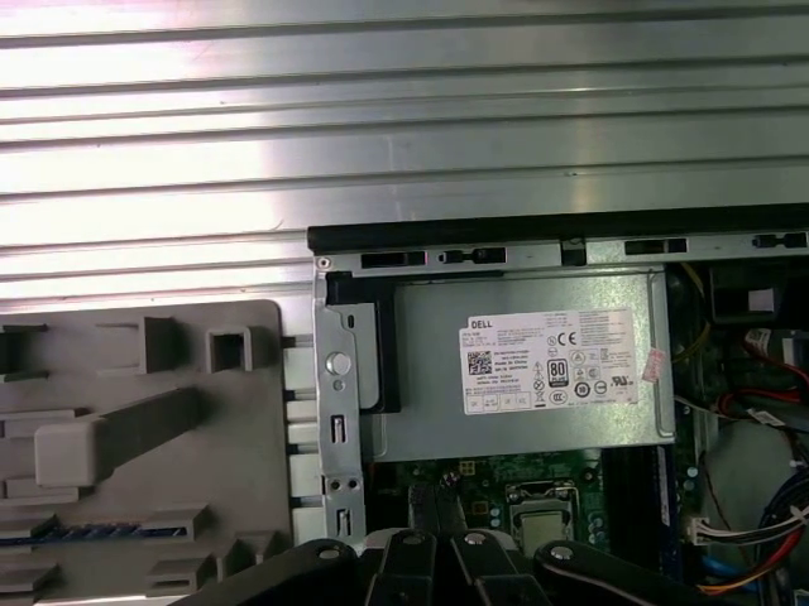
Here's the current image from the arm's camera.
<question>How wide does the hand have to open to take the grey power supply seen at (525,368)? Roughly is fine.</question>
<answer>~77 mm</answer>
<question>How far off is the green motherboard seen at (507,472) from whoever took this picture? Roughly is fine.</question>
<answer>~356 mm</answer>
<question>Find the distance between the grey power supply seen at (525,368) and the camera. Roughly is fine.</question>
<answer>~218 mm</answer>
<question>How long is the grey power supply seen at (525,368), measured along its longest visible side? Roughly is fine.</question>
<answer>~109 mm</answer>
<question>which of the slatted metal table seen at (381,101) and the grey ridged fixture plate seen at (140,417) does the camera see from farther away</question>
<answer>The slatted metal table</answer>
